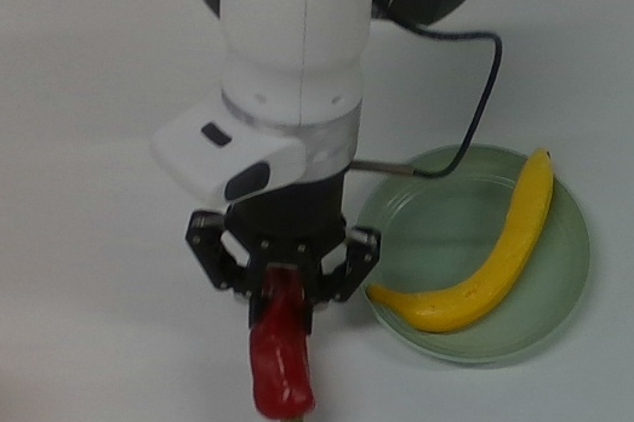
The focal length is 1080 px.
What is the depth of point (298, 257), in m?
0.754
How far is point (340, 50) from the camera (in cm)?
61.9
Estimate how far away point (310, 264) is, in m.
0.763
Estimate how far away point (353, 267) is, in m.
0.773
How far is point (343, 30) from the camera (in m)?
0.612
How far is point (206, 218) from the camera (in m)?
0.764
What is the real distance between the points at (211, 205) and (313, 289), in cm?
16.2
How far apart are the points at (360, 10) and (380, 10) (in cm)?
9.7
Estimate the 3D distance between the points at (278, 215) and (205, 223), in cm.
8.2
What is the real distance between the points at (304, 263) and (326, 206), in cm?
6.5
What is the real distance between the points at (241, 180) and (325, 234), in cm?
11.8
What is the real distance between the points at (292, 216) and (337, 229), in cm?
5.1
